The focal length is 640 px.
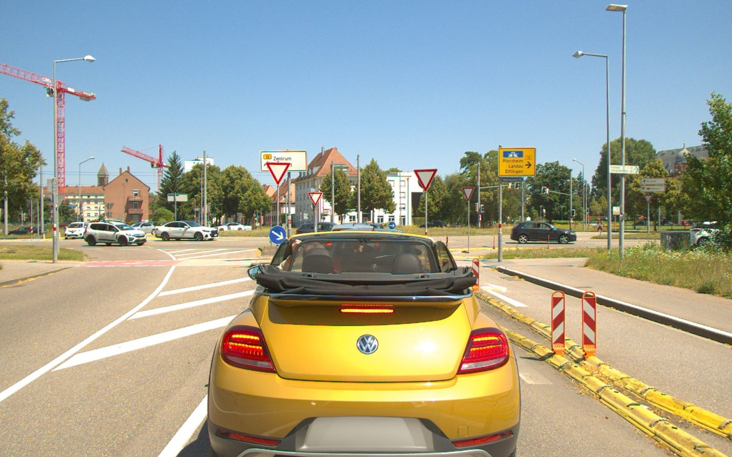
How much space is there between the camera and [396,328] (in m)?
3.42

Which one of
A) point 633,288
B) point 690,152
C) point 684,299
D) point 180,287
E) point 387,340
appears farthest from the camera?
point 690,152

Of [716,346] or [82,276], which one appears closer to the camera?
[716,346]

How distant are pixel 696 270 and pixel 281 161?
607 inches

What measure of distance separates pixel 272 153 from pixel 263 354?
22.3 metres

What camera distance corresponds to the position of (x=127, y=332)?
30.7ft

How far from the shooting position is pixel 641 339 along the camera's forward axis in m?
8.76

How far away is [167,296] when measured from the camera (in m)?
14.0

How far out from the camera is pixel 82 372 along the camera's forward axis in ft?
22.0

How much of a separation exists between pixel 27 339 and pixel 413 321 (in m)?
7.47

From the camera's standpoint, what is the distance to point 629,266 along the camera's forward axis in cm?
1729

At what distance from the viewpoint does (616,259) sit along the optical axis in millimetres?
19378

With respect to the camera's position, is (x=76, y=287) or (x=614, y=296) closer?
(x=614, y=296)

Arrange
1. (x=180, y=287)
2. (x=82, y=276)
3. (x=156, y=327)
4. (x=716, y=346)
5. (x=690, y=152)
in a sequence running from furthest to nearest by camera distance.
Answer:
(x=690, y=152)
(x=82, y=276)
(x=180, y=287)
(x=156, y=327)
(x=716, y=346)

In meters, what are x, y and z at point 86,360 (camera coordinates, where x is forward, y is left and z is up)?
(7.36, 3.19, -1.44)

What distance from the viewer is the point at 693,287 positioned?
13.8m

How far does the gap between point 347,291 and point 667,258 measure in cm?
1871

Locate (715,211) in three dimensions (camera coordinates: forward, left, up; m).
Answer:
(23.98, -13.10, 0.61)

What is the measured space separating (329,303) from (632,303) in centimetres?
989

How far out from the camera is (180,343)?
27.2 ft

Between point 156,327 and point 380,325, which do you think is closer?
point 380,325

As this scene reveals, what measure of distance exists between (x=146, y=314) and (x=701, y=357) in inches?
333

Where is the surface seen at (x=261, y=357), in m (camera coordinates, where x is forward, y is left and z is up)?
(3.52, 0.57, -0.67)
